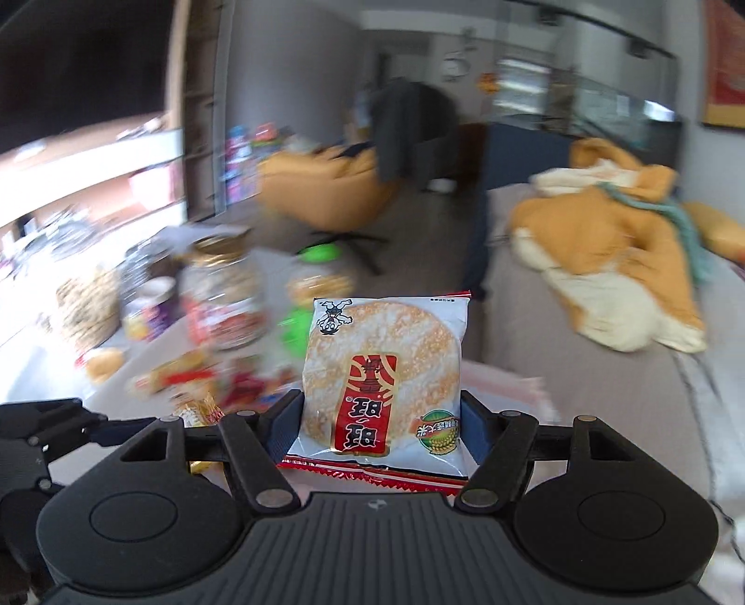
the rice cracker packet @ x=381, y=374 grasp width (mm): 56
